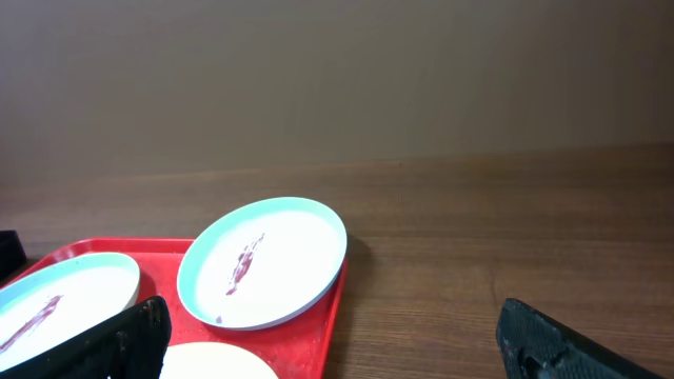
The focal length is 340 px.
Q: nearer the camera? the spot at pixel (351, 157) or the spot at pixel (330, 246)
A: spot at pixel (330, 246)
Q: From where this photo was taken, how far away is the spot at pixel (549, 73) (cm)?
A: 50.2
Q: The spot at pixel (323, 314) closer than the spot at pixel (225, 244)? (Y/N)
A: Y
Q: Tell me how far into the scene the spot at pixel (323, 161) sits, measured from the camera. In cm, please.
A: 64.0
Q: Tell me the distance from the viewpoint to the spot at pixel (147, 236). In cm, please.
A: 49.6
Q: What's the straight distance from the spot at pixel (147, 236) over to the spot at pixel (225, 244) (cm)?
A: 16.7
Q: Kindly provide the distance between the spot at pixel (323, 161) and the spot at pixel (351, 157). In cm, please.
A: 5.3
